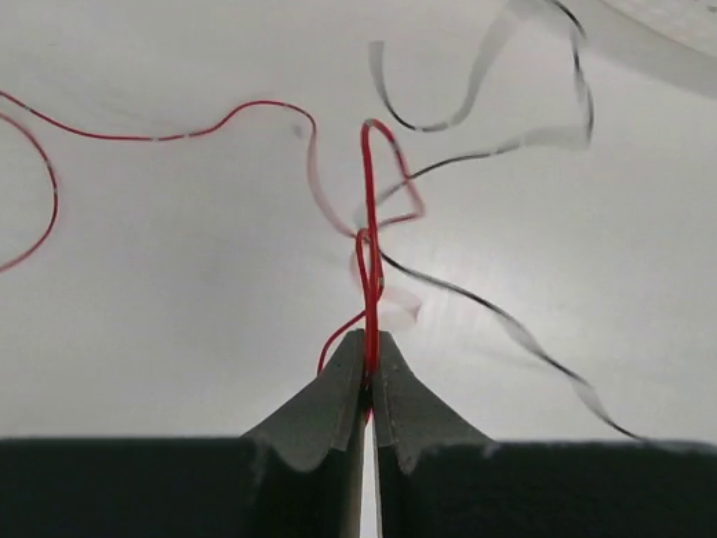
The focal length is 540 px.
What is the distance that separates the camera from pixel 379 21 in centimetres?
26.0

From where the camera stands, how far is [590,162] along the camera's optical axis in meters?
0.27

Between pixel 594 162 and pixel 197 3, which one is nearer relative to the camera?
pixel 197 3

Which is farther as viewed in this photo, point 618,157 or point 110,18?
point 618,157

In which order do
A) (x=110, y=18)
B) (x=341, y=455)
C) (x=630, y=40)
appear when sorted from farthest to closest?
1. (x=630, y=40)
2. (x=110, y=18)
3. (x=341, y=455)

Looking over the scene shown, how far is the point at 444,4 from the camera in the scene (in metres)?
0.26

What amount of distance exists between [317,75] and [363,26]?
32mm

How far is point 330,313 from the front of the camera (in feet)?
0.88

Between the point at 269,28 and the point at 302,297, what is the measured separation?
5.08 inches

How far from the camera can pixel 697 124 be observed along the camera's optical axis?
0.28 m

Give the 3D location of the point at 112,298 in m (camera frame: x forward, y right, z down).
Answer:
(0.259, -0.119, 0.015)

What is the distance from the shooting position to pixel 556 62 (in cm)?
26.9

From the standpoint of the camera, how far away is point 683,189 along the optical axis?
0.28m

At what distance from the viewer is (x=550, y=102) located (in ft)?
0.89

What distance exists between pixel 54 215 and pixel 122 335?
6.4 centimetres

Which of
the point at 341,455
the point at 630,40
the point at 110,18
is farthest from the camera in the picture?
the point at 630,40

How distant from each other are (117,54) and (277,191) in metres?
0.10

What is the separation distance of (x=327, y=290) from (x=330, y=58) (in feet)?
0.37

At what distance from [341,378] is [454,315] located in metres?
0.18

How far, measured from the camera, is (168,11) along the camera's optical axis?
0.25 meters

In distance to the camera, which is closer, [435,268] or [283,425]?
[283,425]

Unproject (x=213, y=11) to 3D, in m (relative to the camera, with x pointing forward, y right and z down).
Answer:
(0.254, -0.069, -0.120)

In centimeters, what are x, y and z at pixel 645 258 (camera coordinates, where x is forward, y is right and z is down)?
(27.9, 15.0, -0.5)
